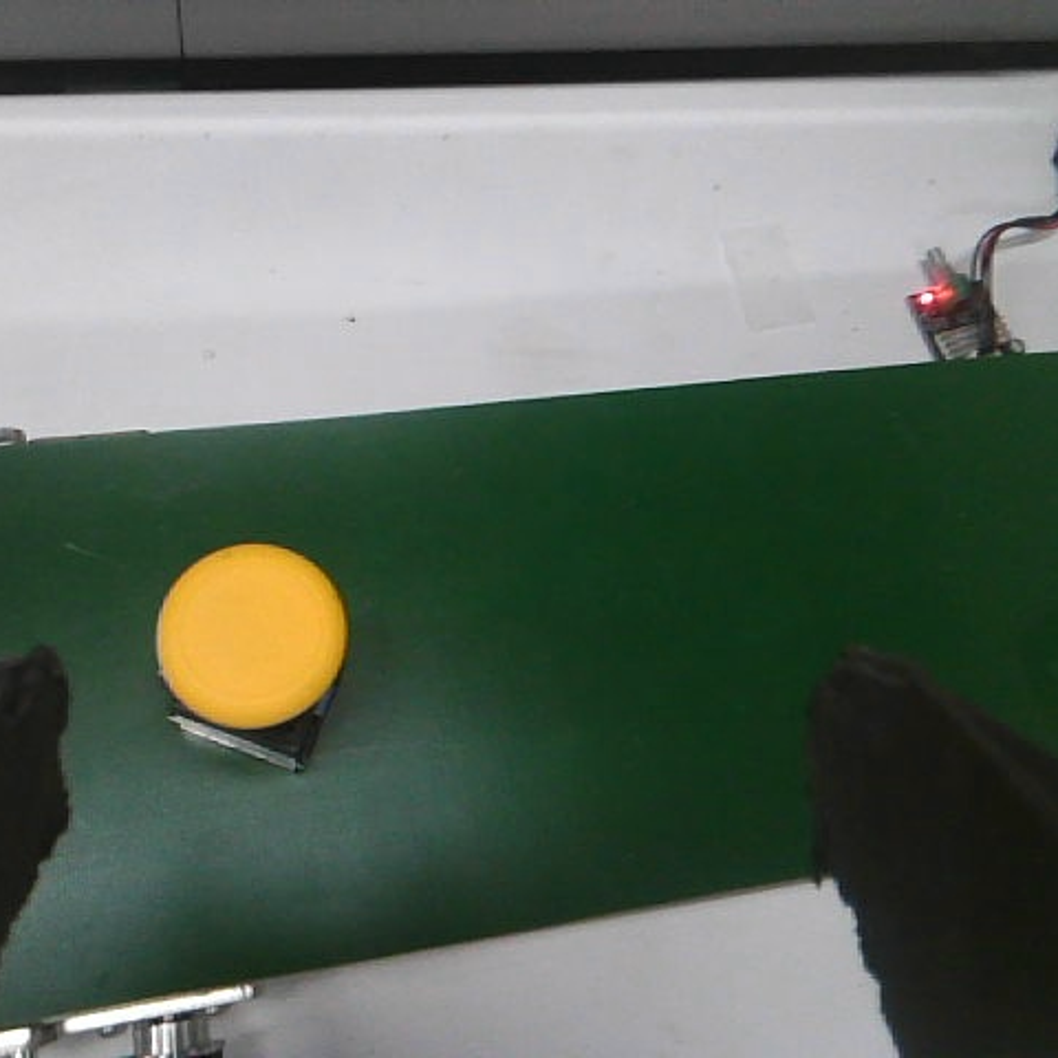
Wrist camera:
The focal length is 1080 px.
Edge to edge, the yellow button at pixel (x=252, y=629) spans 4.2 centimetres.
